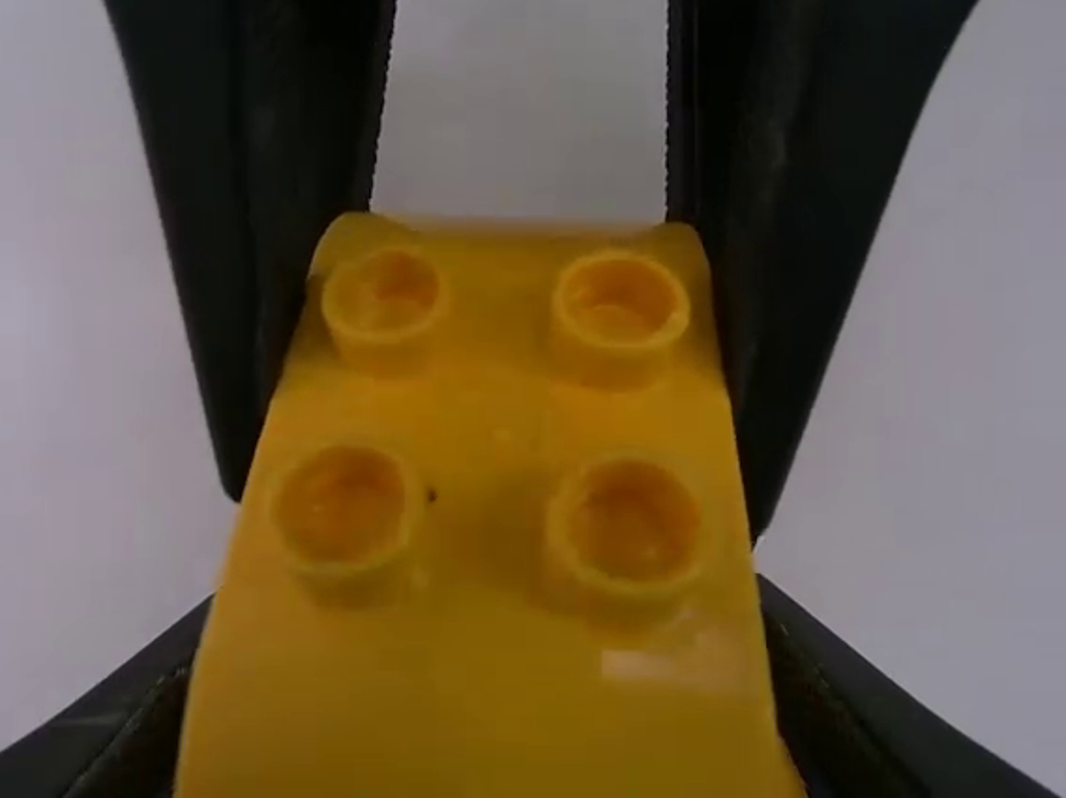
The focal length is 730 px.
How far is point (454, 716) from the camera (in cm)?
4.5
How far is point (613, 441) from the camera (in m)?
0.054
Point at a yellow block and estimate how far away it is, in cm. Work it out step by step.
Pixel: (489, 592)
Opposite edges: (242, 506), (742, 506)
Apparent size = 742 − 242 = 500 px
Real size ≈ 3.6 cm
Distance = focal length × real size ÷ apparent size = 730 × 3.6 ÷ 500 = 5.3 cm
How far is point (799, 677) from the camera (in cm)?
6.5
